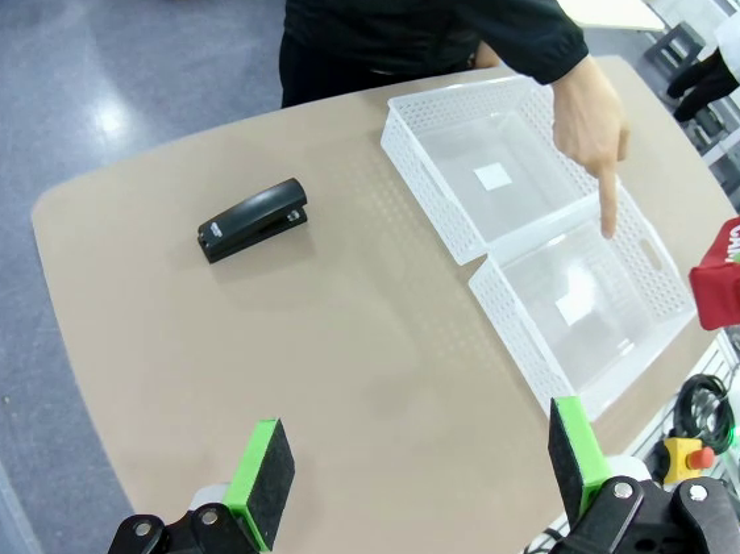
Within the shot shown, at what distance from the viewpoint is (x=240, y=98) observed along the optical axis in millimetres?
1715

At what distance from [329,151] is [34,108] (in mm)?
1601

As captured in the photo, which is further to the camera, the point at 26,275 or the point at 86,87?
the point at 86,87

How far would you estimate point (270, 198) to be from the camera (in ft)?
1.537

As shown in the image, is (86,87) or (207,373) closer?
(207,373)

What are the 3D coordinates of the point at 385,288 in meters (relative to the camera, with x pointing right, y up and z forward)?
(0.017, -0.013, 0.524)

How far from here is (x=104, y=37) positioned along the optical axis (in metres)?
1.668

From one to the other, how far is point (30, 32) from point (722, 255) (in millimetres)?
2517

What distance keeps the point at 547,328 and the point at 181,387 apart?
1.398 ft

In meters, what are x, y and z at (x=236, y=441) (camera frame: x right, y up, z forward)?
(-0.125, -0.153, 0.417)

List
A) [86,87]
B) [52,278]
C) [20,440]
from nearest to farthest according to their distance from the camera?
[52,278] → [20,440] → [86,87]

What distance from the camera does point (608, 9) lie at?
106.4cm

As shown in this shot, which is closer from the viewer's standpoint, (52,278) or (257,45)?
(52,278)

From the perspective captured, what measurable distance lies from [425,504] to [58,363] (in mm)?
1195

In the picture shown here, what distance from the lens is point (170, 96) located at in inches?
64.20

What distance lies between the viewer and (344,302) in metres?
0.504

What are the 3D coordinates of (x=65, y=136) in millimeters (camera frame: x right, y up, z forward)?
(-1108, 516, 1439)

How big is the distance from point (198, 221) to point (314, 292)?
0.149 m

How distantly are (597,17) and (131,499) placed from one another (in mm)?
1348

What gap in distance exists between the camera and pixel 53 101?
1479mm

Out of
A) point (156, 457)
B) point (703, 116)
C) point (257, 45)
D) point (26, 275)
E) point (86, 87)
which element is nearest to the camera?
point (156, 457)

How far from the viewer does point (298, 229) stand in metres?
0.523

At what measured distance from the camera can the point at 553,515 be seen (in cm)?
47.0
